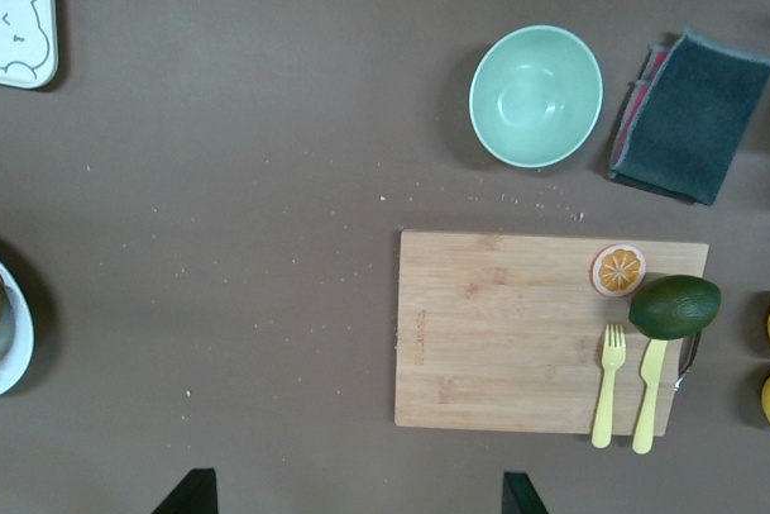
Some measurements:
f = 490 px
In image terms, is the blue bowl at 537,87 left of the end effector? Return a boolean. false
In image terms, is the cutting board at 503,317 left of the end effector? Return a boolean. false
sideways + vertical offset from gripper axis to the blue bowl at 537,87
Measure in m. right: 0.152 / up: 0.234
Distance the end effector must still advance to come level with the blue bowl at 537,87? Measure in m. 0.338
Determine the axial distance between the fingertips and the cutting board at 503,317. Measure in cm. 38.6
